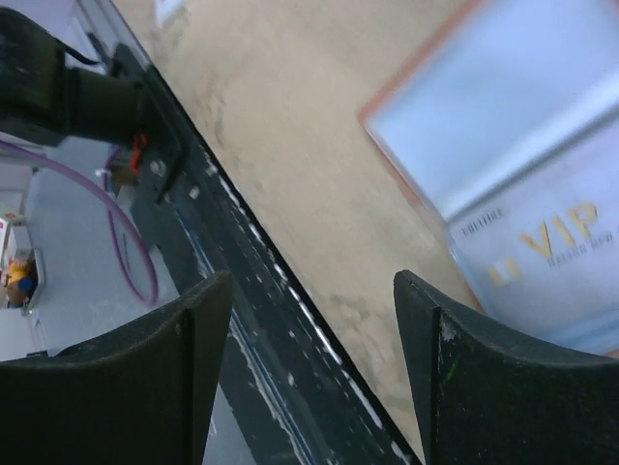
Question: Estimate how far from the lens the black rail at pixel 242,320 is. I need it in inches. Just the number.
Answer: 11.1

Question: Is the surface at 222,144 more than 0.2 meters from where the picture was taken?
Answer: Yes

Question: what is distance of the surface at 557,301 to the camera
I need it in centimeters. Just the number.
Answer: 14.6

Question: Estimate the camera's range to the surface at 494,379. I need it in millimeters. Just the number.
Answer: 67

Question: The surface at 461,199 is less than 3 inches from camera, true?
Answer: No

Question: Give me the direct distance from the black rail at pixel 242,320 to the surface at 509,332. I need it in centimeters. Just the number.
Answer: 22.2

